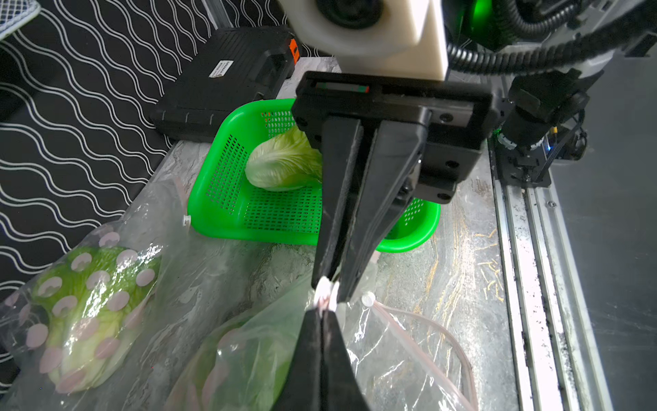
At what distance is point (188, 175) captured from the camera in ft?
1.737

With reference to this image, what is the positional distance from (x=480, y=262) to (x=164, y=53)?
0.801 m

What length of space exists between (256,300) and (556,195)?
0.512 meters

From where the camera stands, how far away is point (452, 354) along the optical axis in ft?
0.982

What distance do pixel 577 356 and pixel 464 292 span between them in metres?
0.128

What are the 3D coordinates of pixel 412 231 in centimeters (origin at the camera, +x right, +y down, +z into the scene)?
(12.0, 4.6, 30.9)

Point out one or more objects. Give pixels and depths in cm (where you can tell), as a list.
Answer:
- chinese cabbages (245, 363)
- green basket (219, 185): 41.2 cm

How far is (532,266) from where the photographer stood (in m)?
0.336

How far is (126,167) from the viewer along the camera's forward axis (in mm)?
525

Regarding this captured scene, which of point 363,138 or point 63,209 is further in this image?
point 63,209

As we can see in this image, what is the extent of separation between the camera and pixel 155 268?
1.246 ft

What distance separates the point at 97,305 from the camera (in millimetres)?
317

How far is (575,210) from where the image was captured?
1.178 ft

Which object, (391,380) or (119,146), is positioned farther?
(119,146)

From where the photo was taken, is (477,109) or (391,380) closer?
(477,109)

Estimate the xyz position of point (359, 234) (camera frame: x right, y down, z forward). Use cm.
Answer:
(1.6, 1.7, 10.5)

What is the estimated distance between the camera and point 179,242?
44.6 cm

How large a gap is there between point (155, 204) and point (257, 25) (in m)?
0.575
